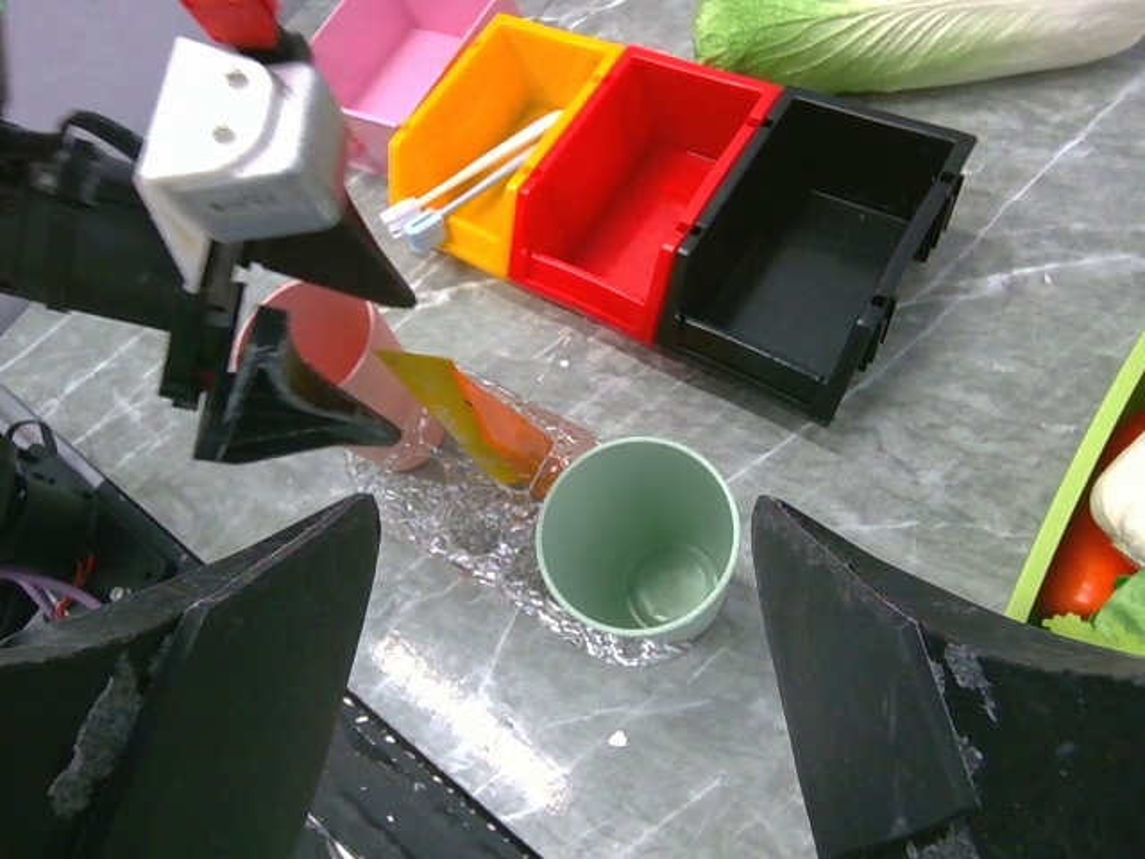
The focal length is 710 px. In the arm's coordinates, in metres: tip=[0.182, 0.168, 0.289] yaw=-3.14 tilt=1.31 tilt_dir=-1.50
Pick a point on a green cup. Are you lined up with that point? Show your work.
Green cup: at (639, 534)
Where the gripper would land if lowered vertically: (673, 626)
Gap right in the image ≈ -0.029 m
Gap up in the image ≈ 0.064 m
Image right, in the arm's axes = (cos(yaw), sin(yaw)) = (cos(-3.14), sin(-3.14)) = (-1.000, -0.002)
Image up, in the arm's axes = (-sin(yaw), cos(yaw)) = (0.002, -1.000)
Move = gap right * image right + gap up * image up = -0.029 * (-1.000, -0.002) + 0.064 * (0.002, -1.000) = (0.029, -0.064) m
New position = tip + move = (0.182, 0.168) + (0.029, -0.064) = (0.211, 0.104) m
Length of the move = sqrt(0.029^2 + (-0.064)^2) = 0.070 m
Lined up (within 0.02 m)? 0.070 >= 0.02, so no
